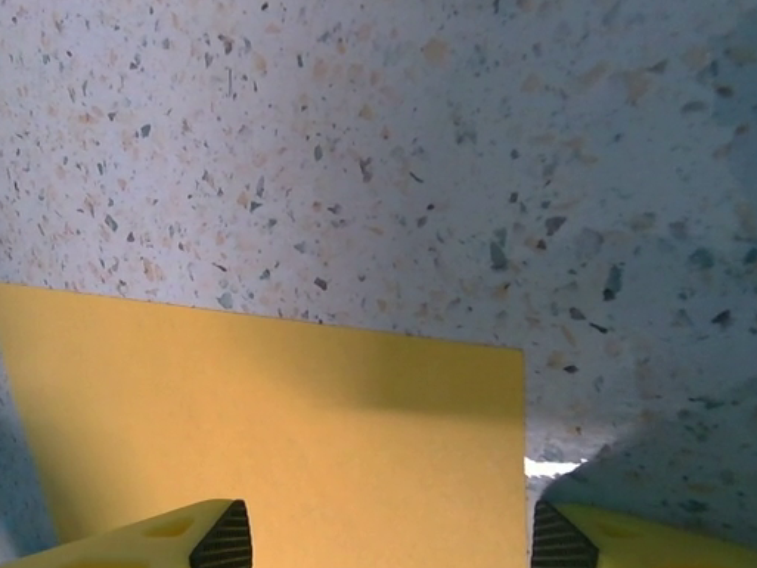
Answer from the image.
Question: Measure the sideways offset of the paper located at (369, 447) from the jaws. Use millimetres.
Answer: Approximately 4 millimetres left.

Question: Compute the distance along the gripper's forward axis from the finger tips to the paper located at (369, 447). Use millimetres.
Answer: About 19 millimetres.

